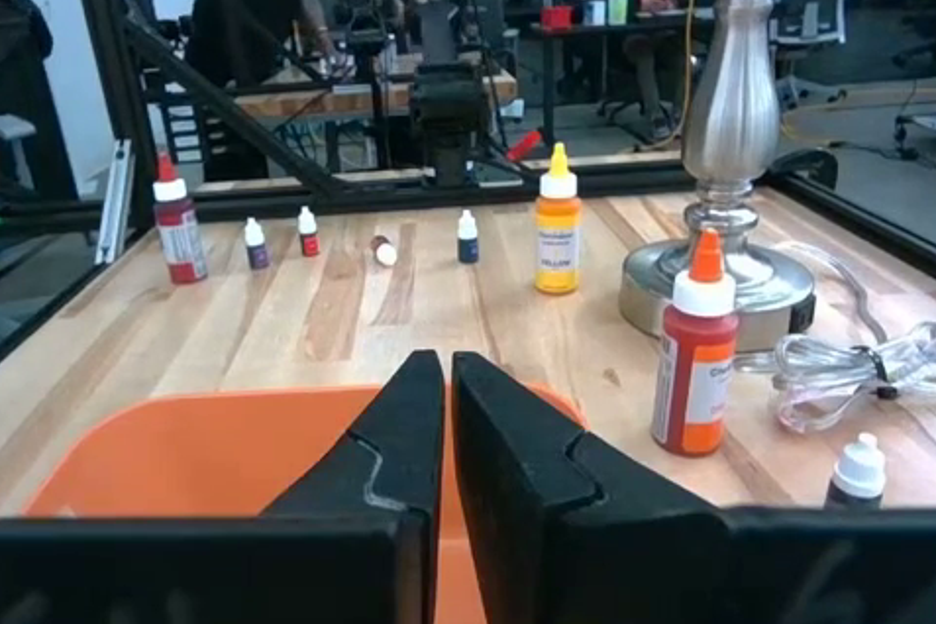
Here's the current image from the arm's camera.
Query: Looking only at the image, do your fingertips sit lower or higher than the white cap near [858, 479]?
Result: higher
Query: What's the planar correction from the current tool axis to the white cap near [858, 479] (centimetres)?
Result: right: 18.6 centimetres, then down: 11.9 centimetres
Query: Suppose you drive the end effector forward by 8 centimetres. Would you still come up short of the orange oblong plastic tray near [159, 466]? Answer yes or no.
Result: yes
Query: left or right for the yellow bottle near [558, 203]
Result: right
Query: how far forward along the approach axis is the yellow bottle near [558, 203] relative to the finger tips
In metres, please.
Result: 0.384 metres
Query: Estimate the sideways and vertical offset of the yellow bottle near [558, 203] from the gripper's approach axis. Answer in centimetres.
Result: right: 11.4 centimetres, then down: 6.3 centimetres
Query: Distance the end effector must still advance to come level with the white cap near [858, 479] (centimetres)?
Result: 12.6 centimetres
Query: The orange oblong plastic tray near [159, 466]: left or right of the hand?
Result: left
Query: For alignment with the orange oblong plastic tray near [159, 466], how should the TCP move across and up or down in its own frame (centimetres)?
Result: left: 11.3 centimetres, then down: 11.9 centimetres
